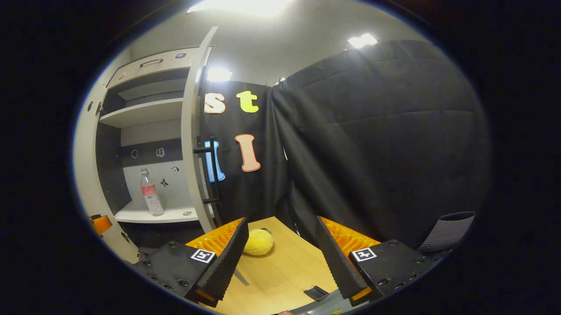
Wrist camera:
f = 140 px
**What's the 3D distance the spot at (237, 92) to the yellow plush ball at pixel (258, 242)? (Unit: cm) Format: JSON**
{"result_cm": 128.7}

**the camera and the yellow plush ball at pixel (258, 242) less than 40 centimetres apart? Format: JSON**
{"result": false}

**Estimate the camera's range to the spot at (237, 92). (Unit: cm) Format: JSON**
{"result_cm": 108.6}

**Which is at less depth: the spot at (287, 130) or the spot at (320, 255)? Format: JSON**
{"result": "spot at (320, 255)"}

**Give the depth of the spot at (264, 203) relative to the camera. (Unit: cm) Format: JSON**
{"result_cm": 106.0}

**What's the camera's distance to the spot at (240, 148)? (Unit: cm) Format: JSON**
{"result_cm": 99.0}

